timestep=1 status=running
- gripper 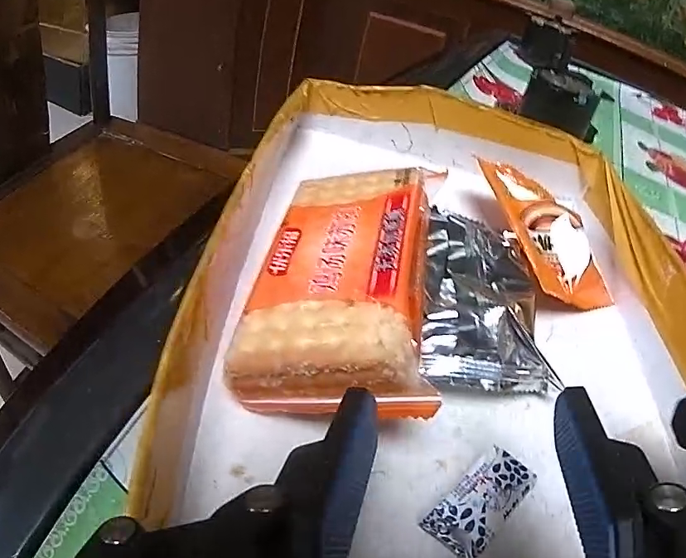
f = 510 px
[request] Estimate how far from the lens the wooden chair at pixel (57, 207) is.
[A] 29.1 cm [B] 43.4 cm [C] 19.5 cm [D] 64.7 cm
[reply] [D]
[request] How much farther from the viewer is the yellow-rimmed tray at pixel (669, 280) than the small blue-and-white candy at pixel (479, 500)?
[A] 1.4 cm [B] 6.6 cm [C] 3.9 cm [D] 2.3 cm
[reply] [B]
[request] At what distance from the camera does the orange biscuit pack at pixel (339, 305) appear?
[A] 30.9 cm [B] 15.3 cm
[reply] [B]
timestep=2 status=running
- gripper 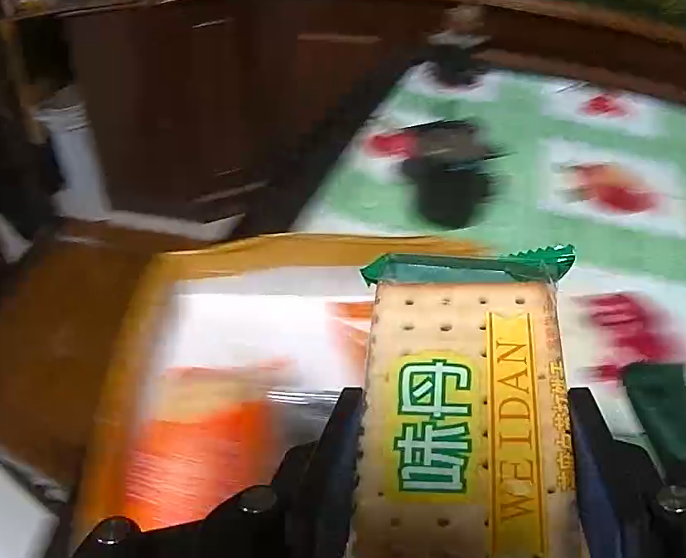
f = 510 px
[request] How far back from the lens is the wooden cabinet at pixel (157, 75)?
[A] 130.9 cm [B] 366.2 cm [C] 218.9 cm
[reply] [A]
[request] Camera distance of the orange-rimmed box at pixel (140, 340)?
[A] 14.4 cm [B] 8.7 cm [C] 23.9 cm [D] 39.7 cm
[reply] [C]
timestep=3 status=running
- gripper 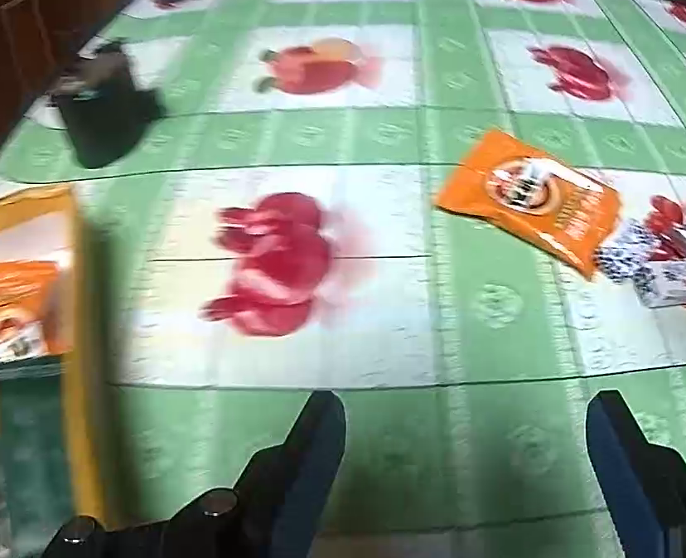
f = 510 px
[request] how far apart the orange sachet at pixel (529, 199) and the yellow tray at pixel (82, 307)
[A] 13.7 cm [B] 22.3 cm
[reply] [B]
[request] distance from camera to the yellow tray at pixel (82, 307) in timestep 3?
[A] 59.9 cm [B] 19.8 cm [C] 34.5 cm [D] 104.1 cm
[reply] [B]
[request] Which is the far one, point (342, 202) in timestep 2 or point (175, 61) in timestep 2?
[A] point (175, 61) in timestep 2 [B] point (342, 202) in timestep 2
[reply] [A]
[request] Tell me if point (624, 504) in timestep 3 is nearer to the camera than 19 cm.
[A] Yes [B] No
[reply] [A]
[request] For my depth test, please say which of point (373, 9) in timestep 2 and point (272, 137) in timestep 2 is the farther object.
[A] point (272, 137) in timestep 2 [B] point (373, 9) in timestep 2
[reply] [A]
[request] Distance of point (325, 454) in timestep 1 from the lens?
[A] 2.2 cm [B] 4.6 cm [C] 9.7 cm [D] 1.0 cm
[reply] [C]
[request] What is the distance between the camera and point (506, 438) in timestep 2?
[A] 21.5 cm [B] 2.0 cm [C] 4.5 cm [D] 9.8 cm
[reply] [D]
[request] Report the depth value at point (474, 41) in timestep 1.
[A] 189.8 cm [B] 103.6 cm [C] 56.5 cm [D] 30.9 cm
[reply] [C]
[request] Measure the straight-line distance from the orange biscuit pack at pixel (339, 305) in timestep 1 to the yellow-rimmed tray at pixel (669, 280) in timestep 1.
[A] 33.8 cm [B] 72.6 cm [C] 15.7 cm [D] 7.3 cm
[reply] [C]
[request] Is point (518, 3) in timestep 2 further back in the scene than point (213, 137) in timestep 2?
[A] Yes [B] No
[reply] [B]
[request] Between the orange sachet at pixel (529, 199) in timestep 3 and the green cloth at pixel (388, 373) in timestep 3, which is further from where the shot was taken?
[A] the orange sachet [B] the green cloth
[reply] [A]
